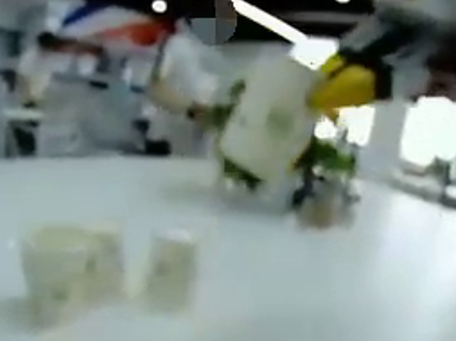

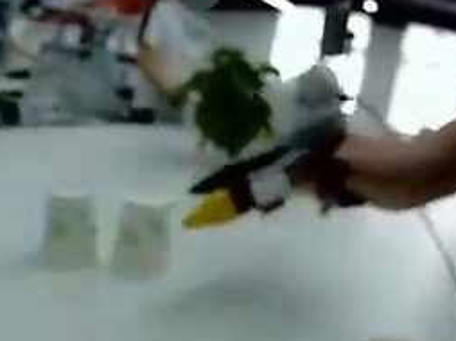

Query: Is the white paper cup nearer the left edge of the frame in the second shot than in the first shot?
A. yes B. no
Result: A
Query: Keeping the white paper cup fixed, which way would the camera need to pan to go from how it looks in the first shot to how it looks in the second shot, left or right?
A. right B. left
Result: A
